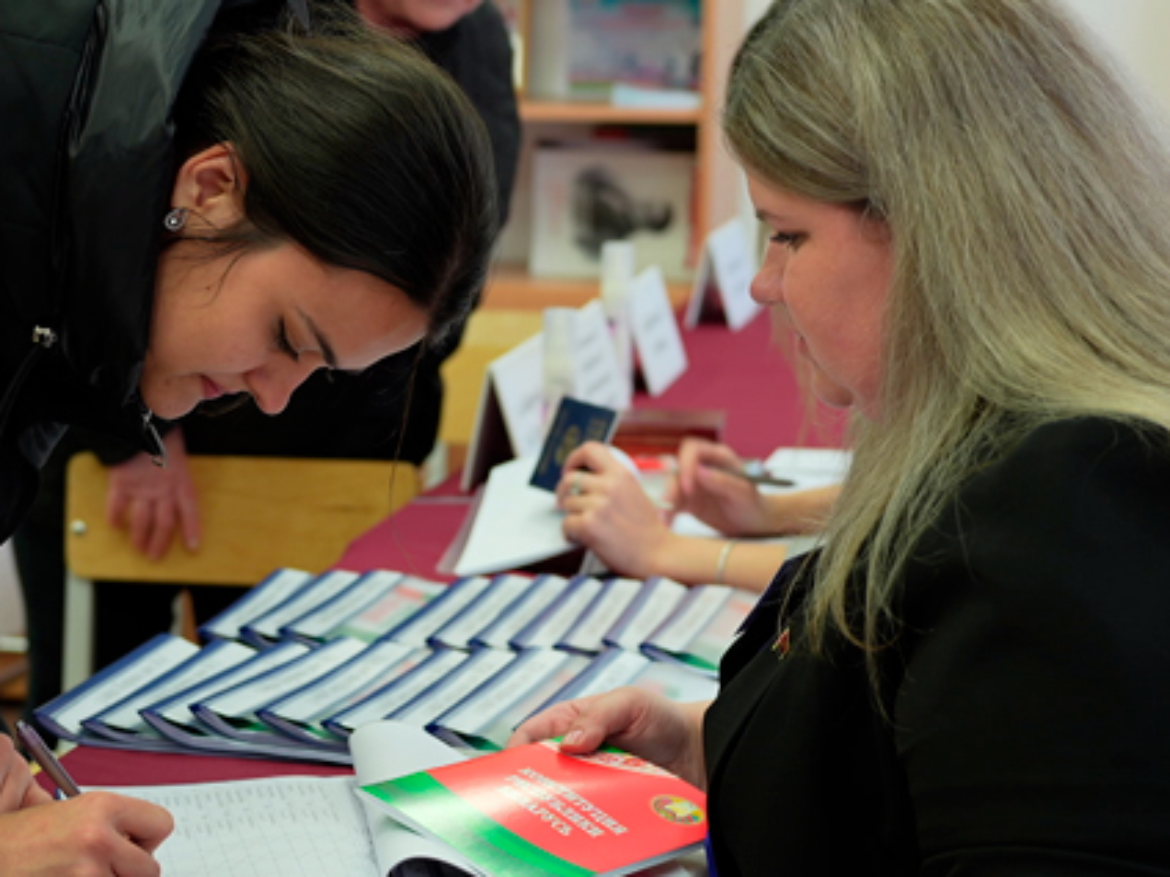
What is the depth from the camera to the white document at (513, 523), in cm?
243.0
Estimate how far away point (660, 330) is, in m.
3.70
